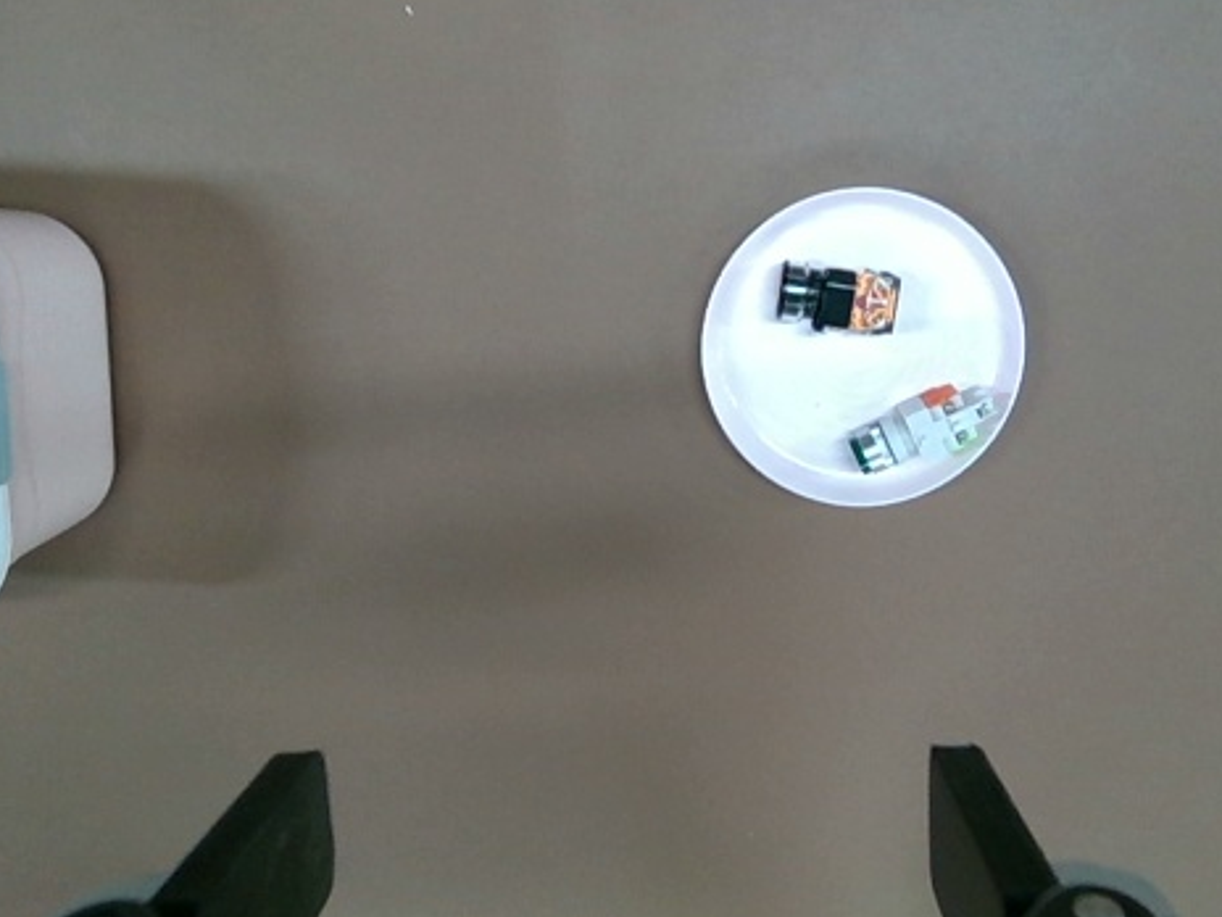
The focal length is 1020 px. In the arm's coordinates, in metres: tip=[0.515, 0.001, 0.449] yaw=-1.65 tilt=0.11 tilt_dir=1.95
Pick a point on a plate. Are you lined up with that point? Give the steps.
Plate: pixel (791, 386)
Where the gripper would land: (740, 379)
Offset right in the image: about 0.028 m
Offset up in the image: about -0.004 m
Image right, in the arm's axes = (cos(yaw), sin(yaw)) = (cos(-1.65), sin(-1.65)) = (-0.079, -0.997)
Image up, in the arm's axes = (-sin(yaw), cos(yaw)) = (0.997, -0.079)
Move = offset right * image right + offset up * image up = 0.028 * (-0.079, -0.997) + (-0.004) * (0.997, -0.079) = (-0.006, -0.028) m
Goal = tip + move = (0.515, 0.001) + (-0.006, -0.028) = (0.509, -0.027) m
Length of the move = sqrt((-0.006)^2 + (-0.028)^2) = 0.029 m
Lined up (within 0.02 m)? 0.029 >= 0.02, so no
